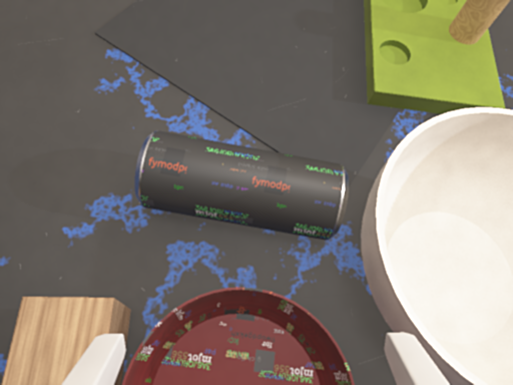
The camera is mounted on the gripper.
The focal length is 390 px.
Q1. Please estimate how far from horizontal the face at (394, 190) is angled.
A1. 59 deg

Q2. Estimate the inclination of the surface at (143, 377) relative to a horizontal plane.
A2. 72 deg

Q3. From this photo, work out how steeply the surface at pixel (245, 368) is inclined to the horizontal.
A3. 0 deg

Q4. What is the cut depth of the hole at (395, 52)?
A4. 0.007 metres

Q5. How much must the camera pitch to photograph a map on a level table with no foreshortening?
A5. 25 deg

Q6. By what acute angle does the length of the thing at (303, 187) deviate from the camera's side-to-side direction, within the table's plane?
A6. 9 deg

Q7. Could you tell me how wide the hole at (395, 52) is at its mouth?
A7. 0.028 metres

